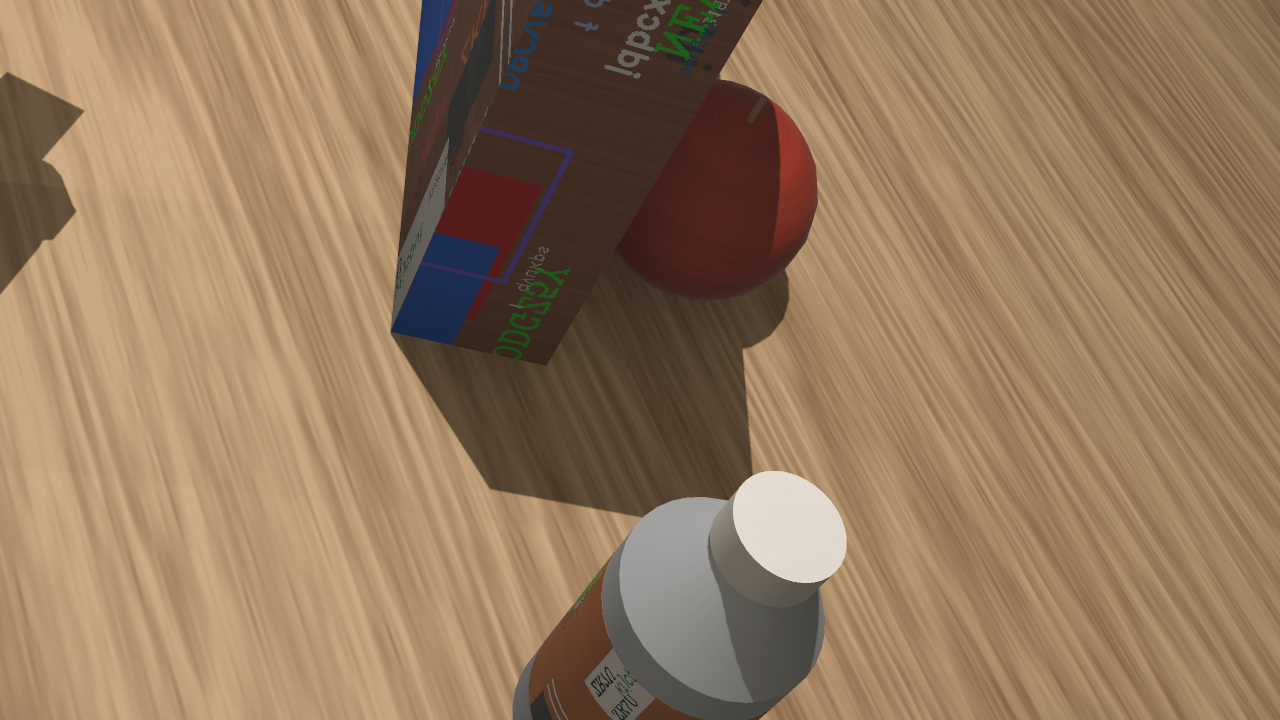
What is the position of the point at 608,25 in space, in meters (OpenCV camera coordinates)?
(-0.008, -0.088, 0.390)

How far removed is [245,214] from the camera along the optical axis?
49.9 centimetres

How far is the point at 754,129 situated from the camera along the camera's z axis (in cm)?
50.8

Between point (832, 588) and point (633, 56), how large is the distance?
20.1 centimetres

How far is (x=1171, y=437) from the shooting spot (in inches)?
24.29

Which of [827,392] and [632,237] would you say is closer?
[632,237]

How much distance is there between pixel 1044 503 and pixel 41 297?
1.187 ft

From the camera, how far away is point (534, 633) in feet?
1.478

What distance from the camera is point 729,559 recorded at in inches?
13.73

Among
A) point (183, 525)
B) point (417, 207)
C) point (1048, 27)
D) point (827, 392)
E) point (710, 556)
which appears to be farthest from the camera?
point (1048, 27)

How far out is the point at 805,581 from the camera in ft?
1.129

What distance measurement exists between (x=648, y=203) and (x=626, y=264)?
0.108 ft

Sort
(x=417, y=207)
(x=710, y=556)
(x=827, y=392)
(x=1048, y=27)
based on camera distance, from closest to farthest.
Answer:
(x=710, y=556)
(x=417, y=207)
(x=827, y=392)
(x=1048, y=27)

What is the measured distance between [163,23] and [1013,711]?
0.383 meters

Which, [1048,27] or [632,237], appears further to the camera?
[1048,27]

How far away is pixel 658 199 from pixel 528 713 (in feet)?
0.584

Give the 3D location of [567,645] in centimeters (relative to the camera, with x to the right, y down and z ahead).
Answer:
(-1.9, 7.6, 39.8)

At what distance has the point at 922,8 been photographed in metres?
0.730

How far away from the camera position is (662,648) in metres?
0.360

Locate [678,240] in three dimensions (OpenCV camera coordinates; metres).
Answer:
(0.013, -0.040, 0.504)

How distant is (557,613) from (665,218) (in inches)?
5.42

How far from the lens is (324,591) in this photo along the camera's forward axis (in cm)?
43.2
